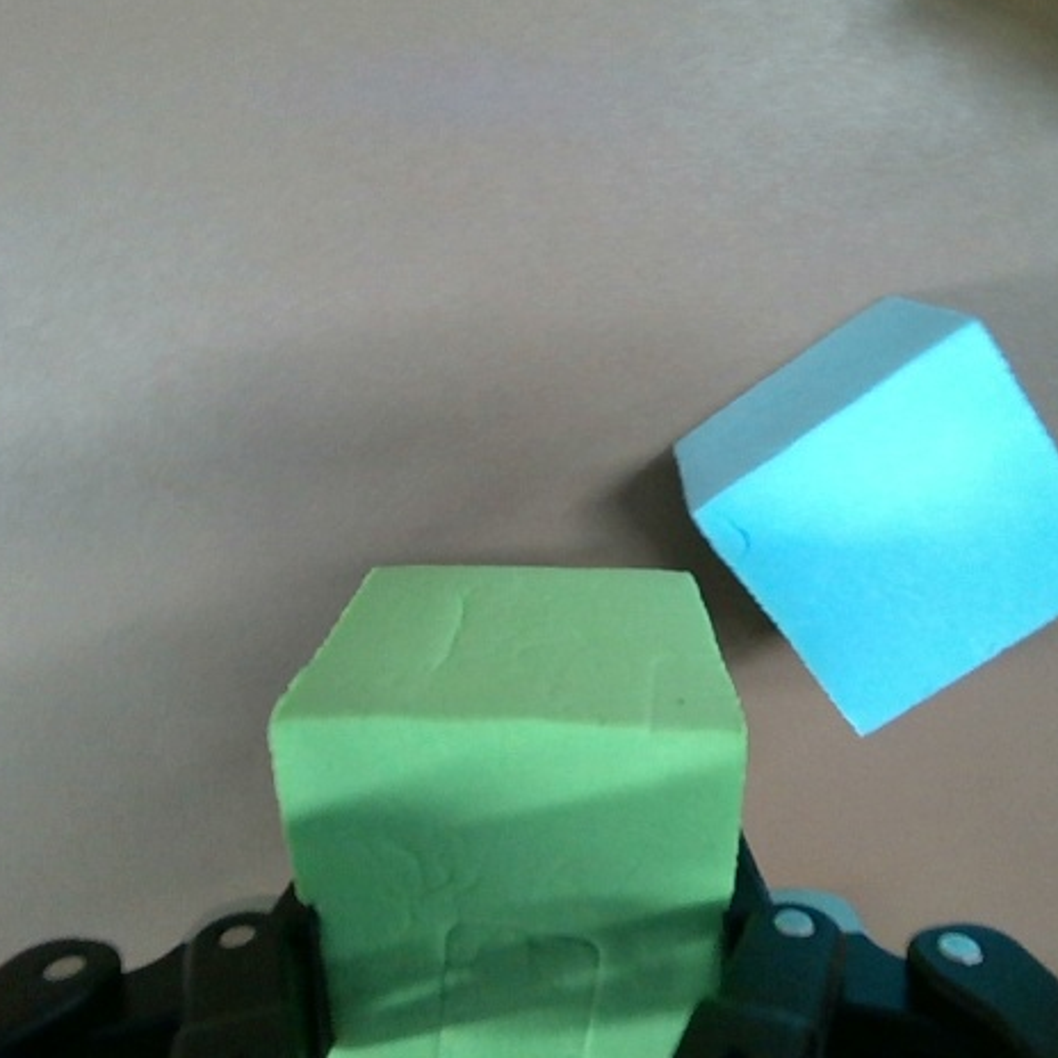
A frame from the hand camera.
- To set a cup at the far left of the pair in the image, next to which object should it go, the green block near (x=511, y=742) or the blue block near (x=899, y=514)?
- the green block
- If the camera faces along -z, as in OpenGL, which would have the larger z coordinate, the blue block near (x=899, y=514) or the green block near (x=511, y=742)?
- the green block
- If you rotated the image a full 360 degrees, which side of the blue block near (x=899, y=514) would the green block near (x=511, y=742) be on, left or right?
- left
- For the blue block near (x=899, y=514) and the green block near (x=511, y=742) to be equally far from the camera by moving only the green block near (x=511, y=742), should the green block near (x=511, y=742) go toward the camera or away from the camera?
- away from the camera
